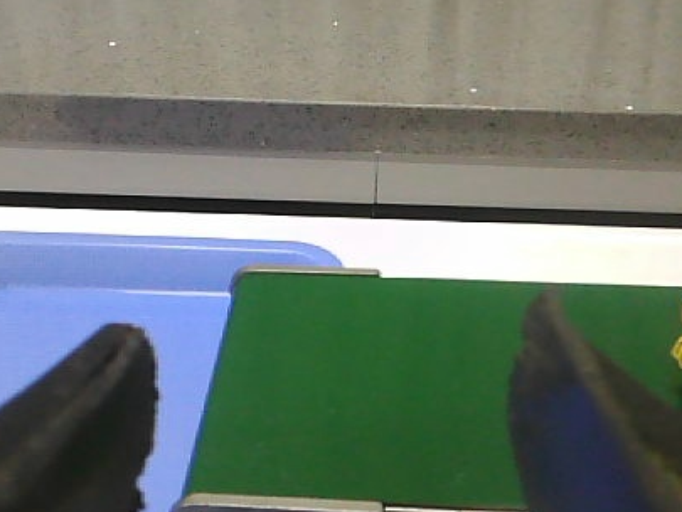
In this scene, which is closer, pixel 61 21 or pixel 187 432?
pixel 187 432

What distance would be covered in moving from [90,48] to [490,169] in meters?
0.342

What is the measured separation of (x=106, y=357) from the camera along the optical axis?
102 mm

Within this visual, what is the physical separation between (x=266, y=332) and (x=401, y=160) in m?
0.245

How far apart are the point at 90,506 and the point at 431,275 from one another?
493mm

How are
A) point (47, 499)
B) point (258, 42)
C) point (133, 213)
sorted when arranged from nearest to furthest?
1. point (47, 499)
2. point (133, 213)
3. point (258, 42)

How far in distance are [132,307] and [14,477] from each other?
462mm

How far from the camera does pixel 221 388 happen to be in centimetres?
37.3

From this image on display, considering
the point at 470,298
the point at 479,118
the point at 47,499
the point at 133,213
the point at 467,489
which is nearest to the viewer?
the point at 47,499

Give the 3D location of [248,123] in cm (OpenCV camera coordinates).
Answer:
(-6.8, -9.6, 59.7)

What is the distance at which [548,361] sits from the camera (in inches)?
4.19

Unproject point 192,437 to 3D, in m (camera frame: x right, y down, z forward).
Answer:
(-0.077, 0.094, 0.440)

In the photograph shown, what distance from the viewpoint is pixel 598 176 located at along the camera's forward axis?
60.9 centimetres

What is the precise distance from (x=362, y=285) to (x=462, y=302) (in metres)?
0.053

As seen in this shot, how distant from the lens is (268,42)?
2.289ft

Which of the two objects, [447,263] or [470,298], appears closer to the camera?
[470,298]

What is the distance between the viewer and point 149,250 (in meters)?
0.533

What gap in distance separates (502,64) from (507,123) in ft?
0.325

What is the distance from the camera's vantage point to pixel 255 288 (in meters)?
0.435

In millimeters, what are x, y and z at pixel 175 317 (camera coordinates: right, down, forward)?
(-103, 38, 521)

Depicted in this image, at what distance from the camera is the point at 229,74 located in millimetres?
628

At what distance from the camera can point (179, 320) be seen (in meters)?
0.517
